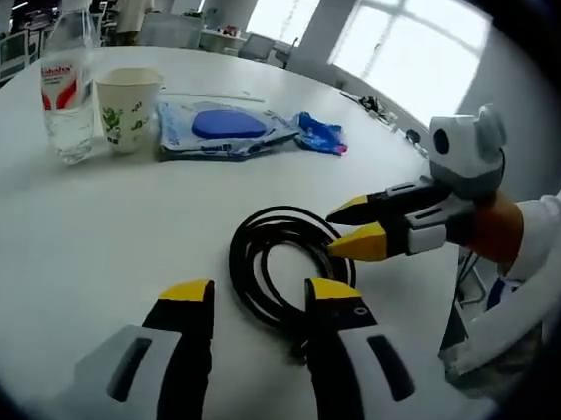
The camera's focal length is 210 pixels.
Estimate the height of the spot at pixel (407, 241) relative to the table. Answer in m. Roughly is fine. 0.08
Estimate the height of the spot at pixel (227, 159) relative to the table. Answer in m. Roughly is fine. 0.00
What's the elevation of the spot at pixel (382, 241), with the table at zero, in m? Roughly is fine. 0.07
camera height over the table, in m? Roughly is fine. 0.14
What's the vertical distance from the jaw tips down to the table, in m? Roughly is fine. 0.03
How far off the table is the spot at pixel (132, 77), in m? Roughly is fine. 0.07
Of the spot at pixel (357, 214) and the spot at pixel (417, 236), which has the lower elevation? spot at pixel (357, 214)
